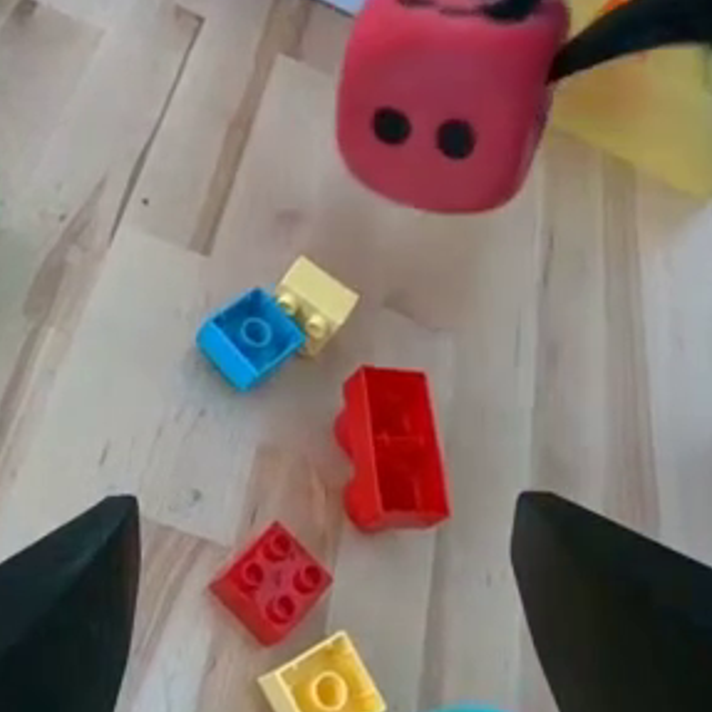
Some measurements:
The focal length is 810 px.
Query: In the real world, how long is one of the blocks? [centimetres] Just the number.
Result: 6.5
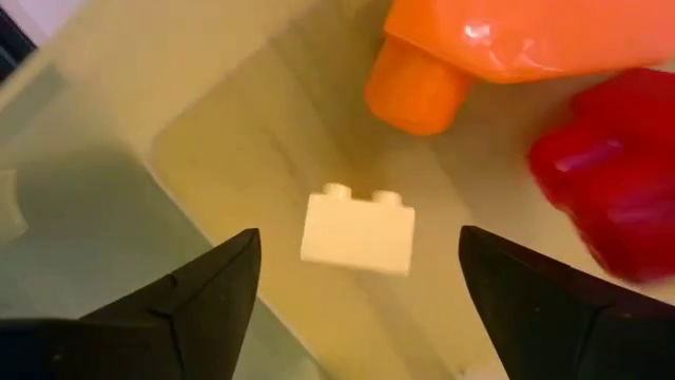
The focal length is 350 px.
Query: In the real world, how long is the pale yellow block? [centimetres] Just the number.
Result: 3.1
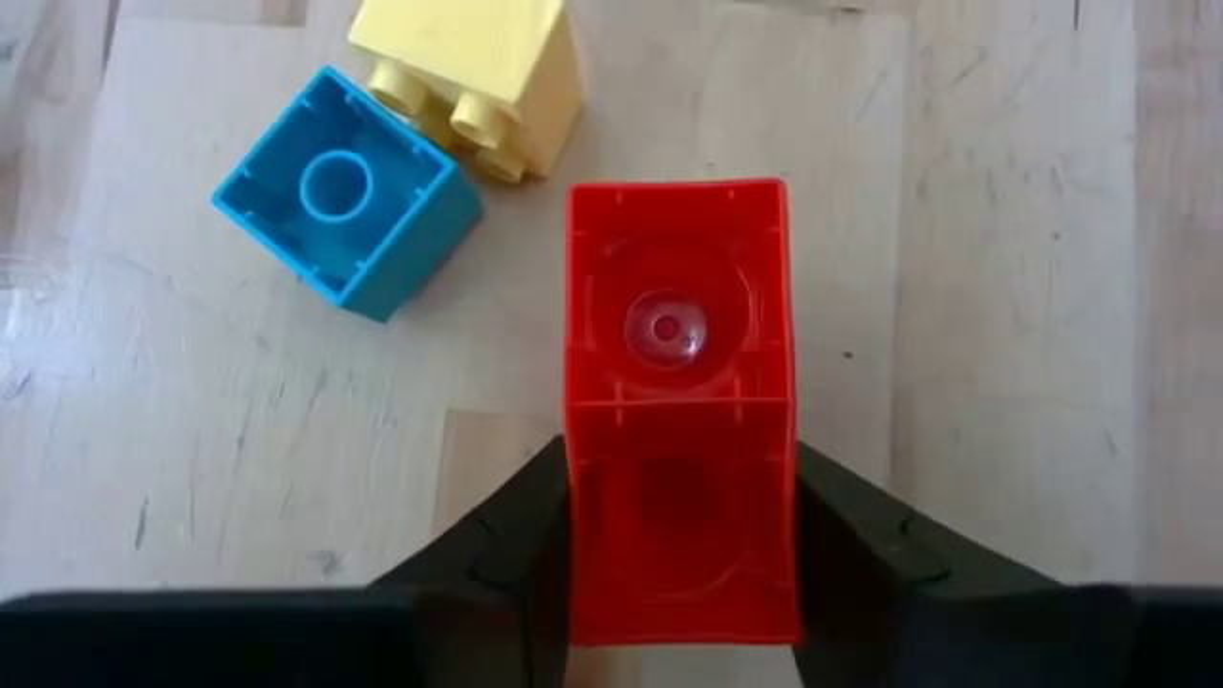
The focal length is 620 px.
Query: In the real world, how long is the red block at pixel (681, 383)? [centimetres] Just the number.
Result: 6.5
